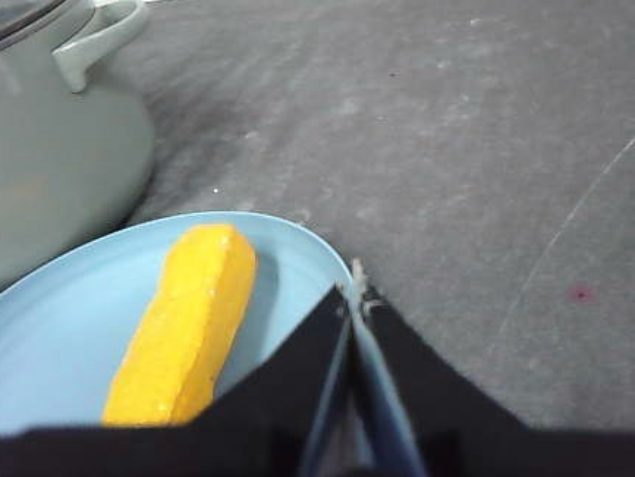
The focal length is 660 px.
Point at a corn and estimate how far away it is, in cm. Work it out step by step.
Location: (184, 328)
Edge pixels: (143, 314), (231, 351)
Span in pixels = sqrt((231 - 143)^2 + (351 - 314)^2) = 95 px
Physical span: about 4.1 cm
Distance from the camera = focal length * physical span / span in pixels = 660 * 4.1 / 95 = 28.5 cm
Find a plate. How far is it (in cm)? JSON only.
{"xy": [35, 335], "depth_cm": 32.6}
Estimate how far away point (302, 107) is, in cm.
50.1
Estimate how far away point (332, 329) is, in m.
0.106
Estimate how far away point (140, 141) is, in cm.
40.2
